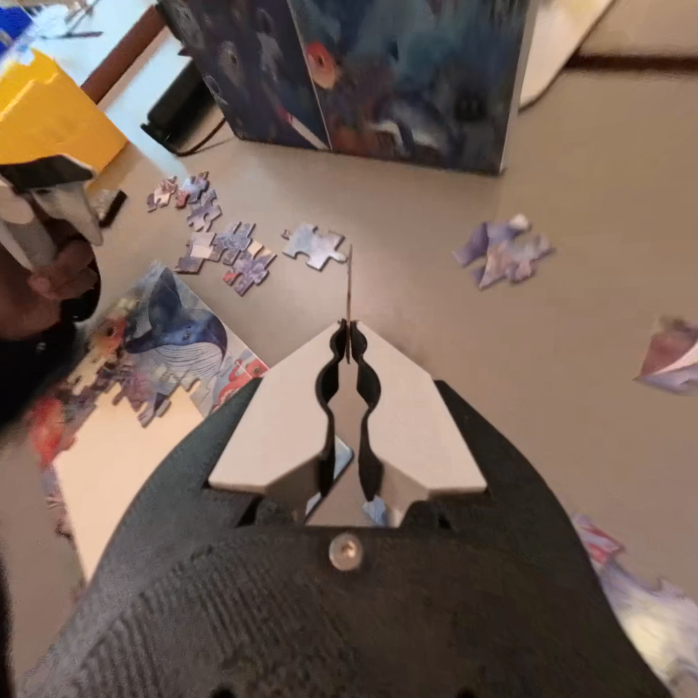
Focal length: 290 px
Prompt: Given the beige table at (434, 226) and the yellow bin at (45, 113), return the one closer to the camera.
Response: The beige table

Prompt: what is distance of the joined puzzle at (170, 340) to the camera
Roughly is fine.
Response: 26 centimetres

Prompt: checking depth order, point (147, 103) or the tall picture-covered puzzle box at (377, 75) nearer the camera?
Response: The tall picture-covered puzzle box at (377, 75)

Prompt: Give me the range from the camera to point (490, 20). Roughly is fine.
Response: 14 centimetres

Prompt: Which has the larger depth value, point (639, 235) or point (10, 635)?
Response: Point (10, 635)

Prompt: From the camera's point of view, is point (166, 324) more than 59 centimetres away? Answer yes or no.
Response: No

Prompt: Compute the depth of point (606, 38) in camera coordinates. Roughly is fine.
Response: 20 centimetres

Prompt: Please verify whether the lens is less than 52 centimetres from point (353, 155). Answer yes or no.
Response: Yes

